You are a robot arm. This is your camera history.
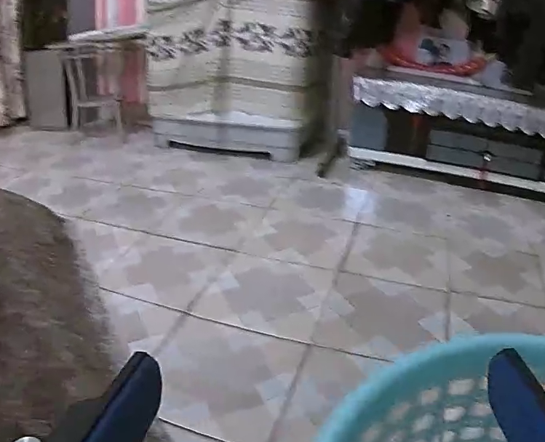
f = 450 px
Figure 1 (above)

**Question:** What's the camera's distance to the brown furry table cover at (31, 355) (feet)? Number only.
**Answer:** 0.7

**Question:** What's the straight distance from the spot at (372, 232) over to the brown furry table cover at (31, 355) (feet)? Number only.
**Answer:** 4.2

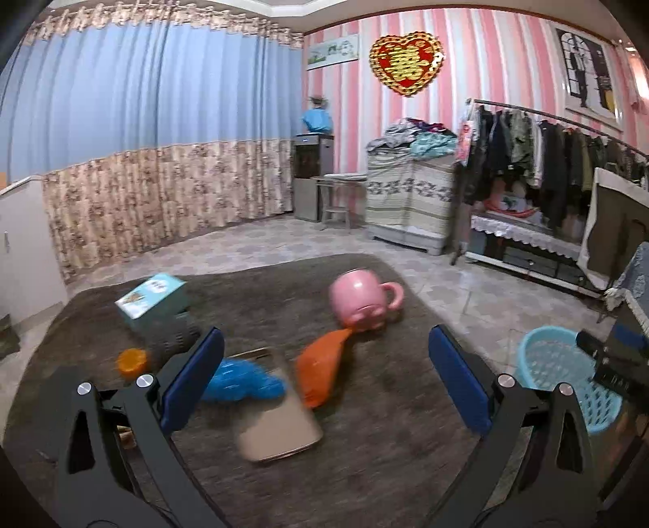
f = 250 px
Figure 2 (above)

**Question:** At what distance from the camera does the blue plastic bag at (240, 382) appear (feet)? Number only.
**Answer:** 0.7

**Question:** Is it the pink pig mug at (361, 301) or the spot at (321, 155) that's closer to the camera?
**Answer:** pink pig mug at (361, 301)

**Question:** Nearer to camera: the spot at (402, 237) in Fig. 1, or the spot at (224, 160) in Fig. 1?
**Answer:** spot at (402, 237) in Fig. 1

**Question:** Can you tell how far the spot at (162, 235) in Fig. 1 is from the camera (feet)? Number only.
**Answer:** 4.4

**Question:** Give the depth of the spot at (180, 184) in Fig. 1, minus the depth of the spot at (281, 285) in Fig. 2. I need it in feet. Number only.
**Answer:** 4.1

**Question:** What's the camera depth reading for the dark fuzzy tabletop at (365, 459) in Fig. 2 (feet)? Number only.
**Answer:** 0.6

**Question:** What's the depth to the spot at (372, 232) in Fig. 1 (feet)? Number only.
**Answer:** 4.6

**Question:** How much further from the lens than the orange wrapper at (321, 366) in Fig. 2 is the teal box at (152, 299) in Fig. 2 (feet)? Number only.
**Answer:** 0.3

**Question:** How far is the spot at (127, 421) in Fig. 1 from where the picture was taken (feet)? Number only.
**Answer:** 0.3

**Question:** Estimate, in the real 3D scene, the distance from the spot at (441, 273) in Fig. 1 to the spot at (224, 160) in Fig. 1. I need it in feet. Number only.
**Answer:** 3.6

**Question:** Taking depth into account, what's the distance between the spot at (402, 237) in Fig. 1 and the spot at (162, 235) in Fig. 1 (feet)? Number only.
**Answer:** 2.5

